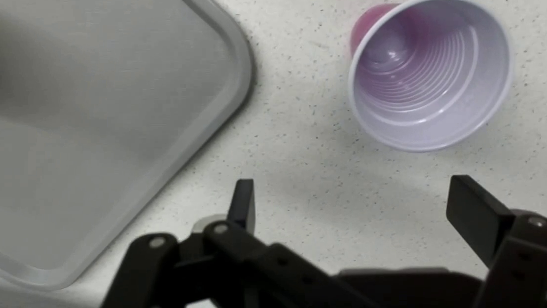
<question>The point at (x=111, y=53) is less than 20 in from camera, true?</question>
<answer>Yep.</answer>
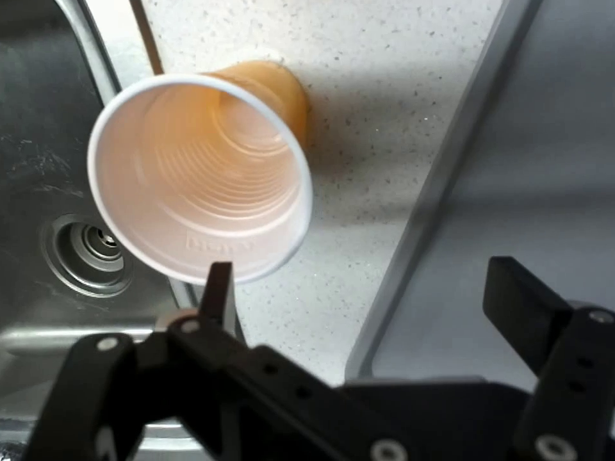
<question>The point at (x=558, y=194) is less than 20 in from camera, true?</question>
<answer>Yep.</answer>
